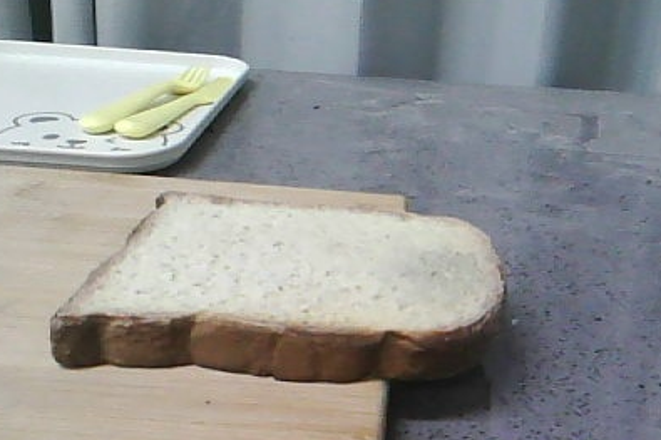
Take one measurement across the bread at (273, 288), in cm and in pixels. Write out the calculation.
Actual size ≈ 13.6 cm
Edge pixels: (88, 278), (503, 302)
Apparent size = √((503 - 88)² + (302 - 278)²) = 416 px
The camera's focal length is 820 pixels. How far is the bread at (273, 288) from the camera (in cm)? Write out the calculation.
Distance from the camera = focal length × actual size / apparent size = 820 × 13.6 / 416 = 26.8 cm
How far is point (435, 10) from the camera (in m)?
0.74
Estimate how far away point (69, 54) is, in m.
0.67
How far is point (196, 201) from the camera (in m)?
0.34
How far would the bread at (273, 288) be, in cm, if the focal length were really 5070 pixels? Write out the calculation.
Distance from the camera = focal length × actual size / apparent size = 5070 × 13.6 / 416 = 165.8 cm
